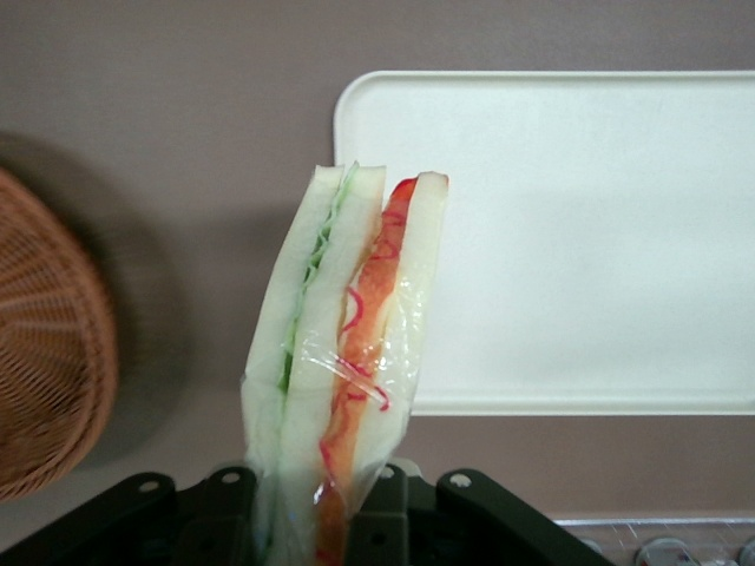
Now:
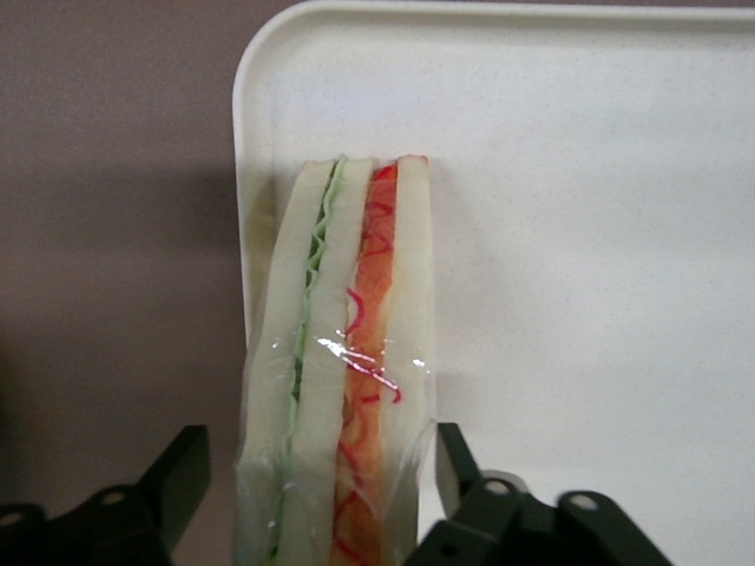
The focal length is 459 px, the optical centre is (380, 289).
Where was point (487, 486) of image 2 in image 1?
on the gripper
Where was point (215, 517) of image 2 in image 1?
hidden
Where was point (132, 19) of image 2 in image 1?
[283, 81]
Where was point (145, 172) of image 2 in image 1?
[284, 160]
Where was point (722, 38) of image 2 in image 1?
[575, 85]
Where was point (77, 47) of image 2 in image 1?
[253, 96]
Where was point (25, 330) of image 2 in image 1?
[208, 254]
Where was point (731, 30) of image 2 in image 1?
[579, 81]
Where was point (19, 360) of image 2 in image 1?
[202, 273]
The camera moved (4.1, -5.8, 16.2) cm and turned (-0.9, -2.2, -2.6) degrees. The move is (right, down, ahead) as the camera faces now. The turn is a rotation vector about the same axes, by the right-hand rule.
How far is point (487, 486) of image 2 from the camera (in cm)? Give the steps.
Same point in image 1: it moves with the camera, so can't triangulate
Depth ≈ 11.1 cm
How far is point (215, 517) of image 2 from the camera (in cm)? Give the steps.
Same point in image 1: hidden, so can't triangulate
Depth ≈ 23.6 cm
